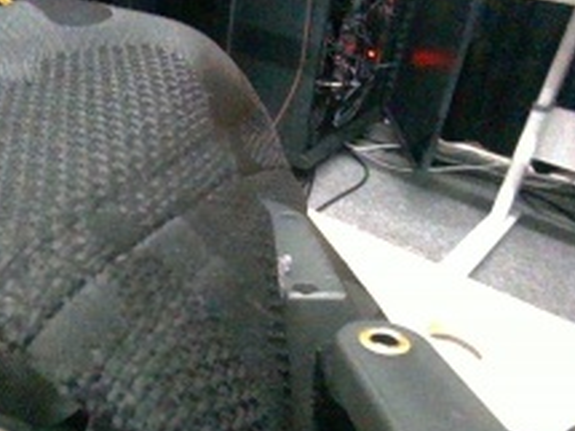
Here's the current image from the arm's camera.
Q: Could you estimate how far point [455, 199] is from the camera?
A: 200.6 cm from the camera.
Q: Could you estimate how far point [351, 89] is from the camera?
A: 201.5 cm from the camera.
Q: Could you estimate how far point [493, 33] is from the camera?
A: 203.8 cm from the camera.
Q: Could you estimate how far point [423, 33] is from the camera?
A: 189.3 cm from the camera.
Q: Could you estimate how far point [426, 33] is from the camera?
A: 187.7 cm from the camera.
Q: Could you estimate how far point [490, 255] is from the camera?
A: 173.9 cm from the camera.
